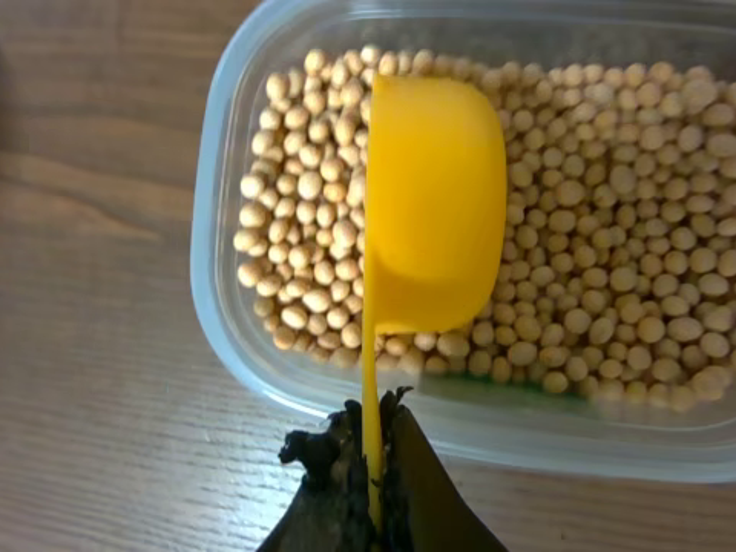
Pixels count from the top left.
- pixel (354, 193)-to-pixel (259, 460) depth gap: 2.8 inches
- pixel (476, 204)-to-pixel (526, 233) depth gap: 2.0 inches
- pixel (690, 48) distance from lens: 5.0 inches
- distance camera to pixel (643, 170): 5.5 inches
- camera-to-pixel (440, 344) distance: 5.6 inches
